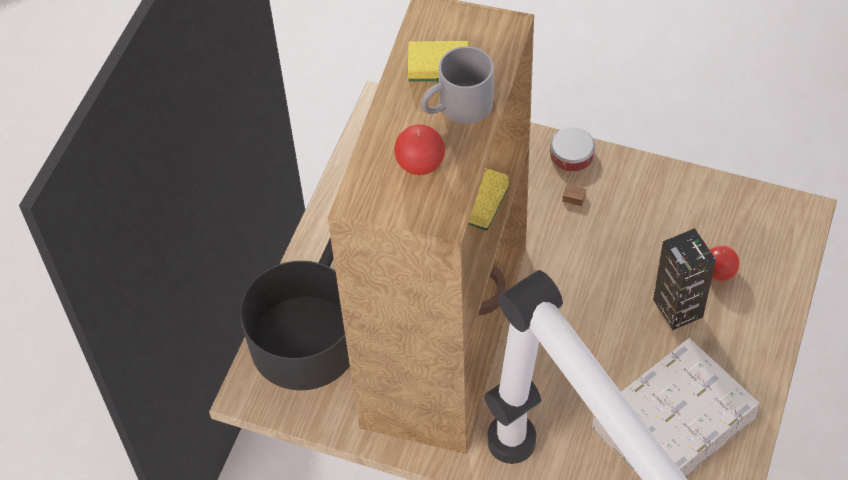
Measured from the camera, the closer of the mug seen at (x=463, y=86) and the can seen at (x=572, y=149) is the mug.
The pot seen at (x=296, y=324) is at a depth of 2.80m.
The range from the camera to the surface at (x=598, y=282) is 2.83m.
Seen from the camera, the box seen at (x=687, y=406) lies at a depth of 2.62m.
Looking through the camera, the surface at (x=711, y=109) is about 4.06m away.
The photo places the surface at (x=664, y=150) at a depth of 3.99m.
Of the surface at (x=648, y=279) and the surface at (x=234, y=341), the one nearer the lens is the surface at (x=648, y=279).
